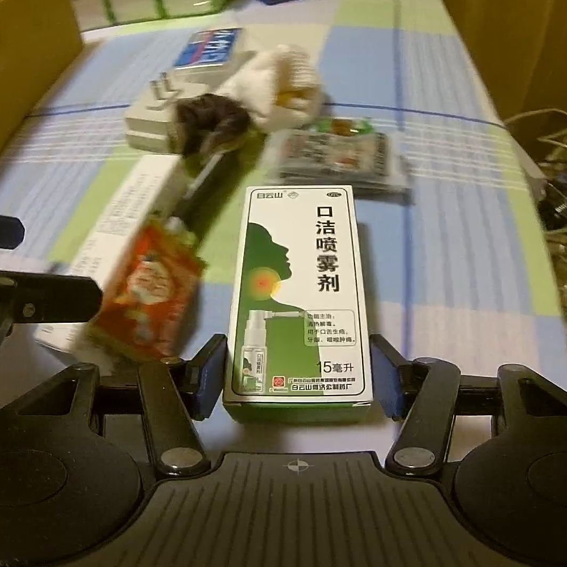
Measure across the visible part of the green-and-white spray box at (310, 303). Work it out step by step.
True span ≈ 4.9 cm
Edge pixels: (232, 303), (364, 303)
Span in the image = 364 − 232 = 132 px
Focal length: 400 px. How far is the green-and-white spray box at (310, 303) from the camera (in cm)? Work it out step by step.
Distance from the camera = focal length × true span ÷ span in the image = 400 × 4.9 ÷ 132 = 14.8 cm
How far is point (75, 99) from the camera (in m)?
0.348
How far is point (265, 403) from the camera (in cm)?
12.4
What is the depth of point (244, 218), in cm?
16.9
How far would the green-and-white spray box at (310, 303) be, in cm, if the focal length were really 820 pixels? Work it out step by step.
Distance from the camera = focal length × true span ÷ span in the image = 820 × 4.9 ÷ 132 = 30.4 cm
